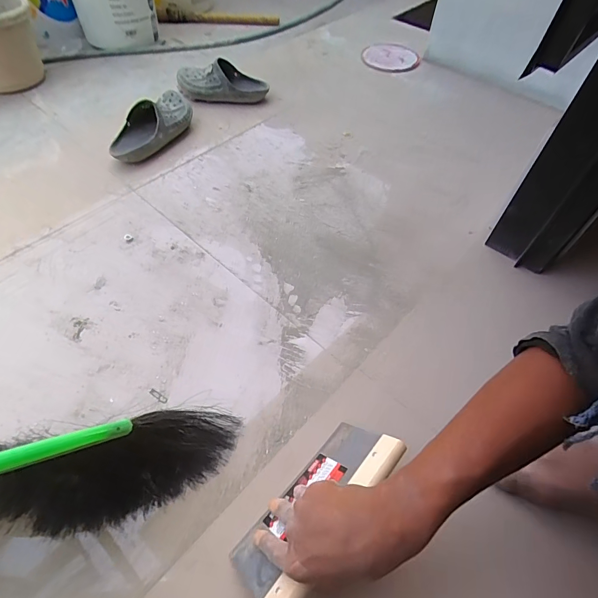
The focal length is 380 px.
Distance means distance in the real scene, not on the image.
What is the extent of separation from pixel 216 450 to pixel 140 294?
0.302m

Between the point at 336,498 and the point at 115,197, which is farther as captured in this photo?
the point at 115,197

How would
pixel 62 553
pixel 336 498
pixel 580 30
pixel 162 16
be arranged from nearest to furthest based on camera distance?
pixel 336 498
pixel 62 553
pixel 580 30
pixel 162 16

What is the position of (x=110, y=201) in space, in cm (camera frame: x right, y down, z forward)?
(-38.0, -19.6, 75.6)

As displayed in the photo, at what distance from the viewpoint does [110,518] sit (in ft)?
1.459

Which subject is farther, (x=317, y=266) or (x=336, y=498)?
(x=317, y=266)

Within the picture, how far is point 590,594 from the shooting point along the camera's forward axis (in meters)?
0.400

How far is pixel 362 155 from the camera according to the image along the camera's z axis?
0.868 meters

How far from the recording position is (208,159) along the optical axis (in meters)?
0.841

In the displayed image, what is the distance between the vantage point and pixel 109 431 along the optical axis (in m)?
0.380

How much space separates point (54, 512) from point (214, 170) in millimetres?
666

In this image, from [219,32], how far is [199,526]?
1.708 m

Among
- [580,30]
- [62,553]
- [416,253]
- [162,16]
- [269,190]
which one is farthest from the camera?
[162,16]

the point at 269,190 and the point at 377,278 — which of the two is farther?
the point at 269,190

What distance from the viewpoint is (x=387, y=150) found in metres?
0.879

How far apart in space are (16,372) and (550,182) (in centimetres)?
82.6

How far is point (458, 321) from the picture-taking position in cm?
62.5

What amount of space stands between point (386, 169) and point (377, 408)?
568 mm

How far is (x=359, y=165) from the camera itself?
0.846 meters

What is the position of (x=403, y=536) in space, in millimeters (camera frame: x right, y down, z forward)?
(83, 190, 300)

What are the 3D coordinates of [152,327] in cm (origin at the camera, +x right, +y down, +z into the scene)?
(-23.4, 4.6, 59.8)

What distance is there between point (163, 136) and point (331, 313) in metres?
0.573

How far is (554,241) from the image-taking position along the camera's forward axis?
1.939 feet
